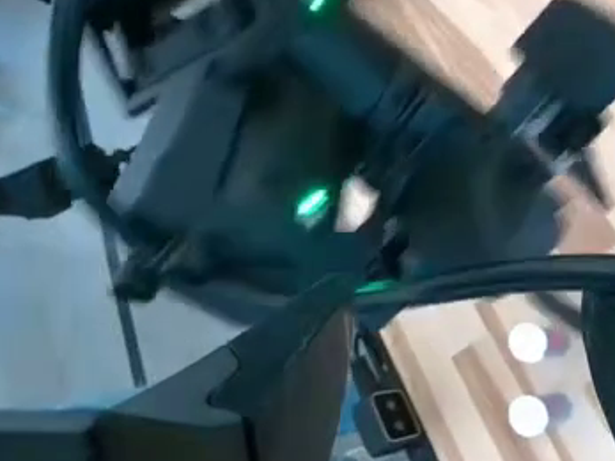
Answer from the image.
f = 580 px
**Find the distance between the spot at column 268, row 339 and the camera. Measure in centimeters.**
8.0 cm

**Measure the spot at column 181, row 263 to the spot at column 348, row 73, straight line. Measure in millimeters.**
90 mm

